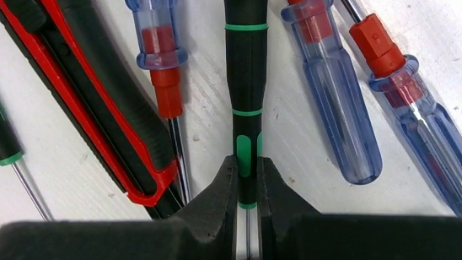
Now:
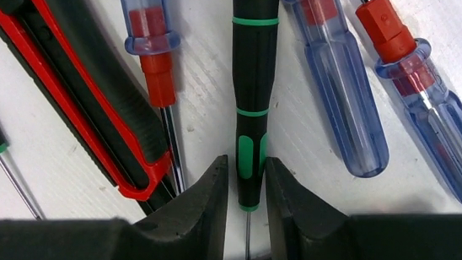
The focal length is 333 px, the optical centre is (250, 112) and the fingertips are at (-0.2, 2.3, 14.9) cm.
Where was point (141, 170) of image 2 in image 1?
[149, 176]
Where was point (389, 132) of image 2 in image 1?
[383, 141]
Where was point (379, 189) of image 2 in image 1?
[375, 196]
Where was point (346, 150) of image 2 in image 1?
[341, 159]
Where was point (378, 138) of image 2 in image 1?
[371, 147]
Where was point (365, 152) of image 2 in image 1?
[359, 160]
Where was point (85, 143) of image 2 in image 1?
[97, 152]
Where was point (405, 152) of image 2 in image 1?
[398, 161]
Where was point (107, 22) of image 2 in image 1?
[120, 39]
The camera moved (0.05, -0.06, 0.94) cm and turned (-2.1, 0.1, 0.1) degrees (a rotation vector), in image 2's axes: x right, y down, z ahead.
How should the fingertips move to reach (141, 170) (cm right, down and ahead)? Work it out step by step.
Same point in image 1: (149, 176)
Lens distortion: small
Corrected for the turn = (149, 176) rotated by (2.1, -0.1, -0.1) degrees = (149, 164)
Parallax in x = 149 - 141 = 8 px, too small to triangulate
Estimated depth: about 13.4 cm
Right of the camera = (x - centre x) * depth / focal length = (141 - 250) * 13.4 / 333 = -4.4 cm
Down from the camera = (y - centre y) * depth / focal length = (170 - 112) * 13.4 / 333 = 2.3 cm
From the fingertips = (right, down, depth) - fingertips = (-4.4, 2.3, 13.4) - (-0.2, 2.3, 14.9) = (-4.2, 0.0, -1.5) cm
Is that point where the fingertips would close? maybe
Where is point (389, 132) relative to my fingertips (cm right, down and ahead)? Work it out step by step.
Same point in image 1: (383, 141)
Lens distortion: small
Corrected for the turn = (383, 141) rotated by (2.1, -0.1, -0.1) degrees = (382, 128)
Parallax in x = 382 - 389 = -7 px, too small to triangulate
Estimated depth: about 14.0 cm
Right of the camera = (x - centre x) * depth / focal length = (389 - 250) * 14.0 / 333 = 5.8 cm
Down from the camera = (y - centre y) * depth / focal length = (132 - 112) * 14.0 / 333 = 0.8 cm
From the fingertips = (right, down, depth) - fingertips = (5.8, 0.8, 14.0) - (-0.2, 2.3, 14.9) = (6.0, -1.5, -0.9) cm
Is that point where the fingertips would close? no
